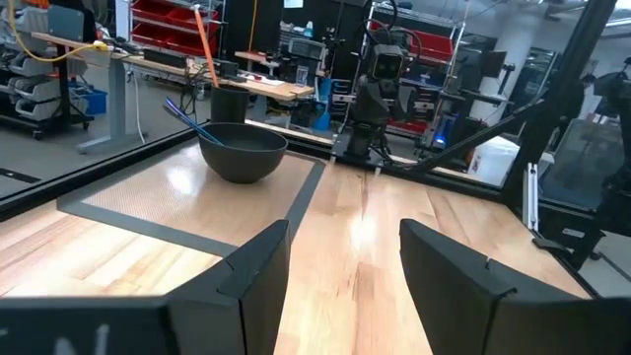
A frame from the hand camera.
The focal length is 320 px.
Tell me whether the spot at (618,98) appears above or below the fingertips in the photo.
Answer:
above
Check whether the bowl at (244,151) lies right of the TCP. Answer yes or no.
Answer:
no
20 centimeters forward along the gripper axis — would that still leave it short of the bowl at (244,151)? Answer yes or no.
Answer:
yes
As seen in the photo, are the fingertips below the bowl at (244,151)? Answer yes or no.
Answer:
yes
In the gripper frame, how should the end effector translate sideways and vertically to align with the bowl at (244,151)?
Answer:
12.4 centimeters left, then 6.8 centimeters down
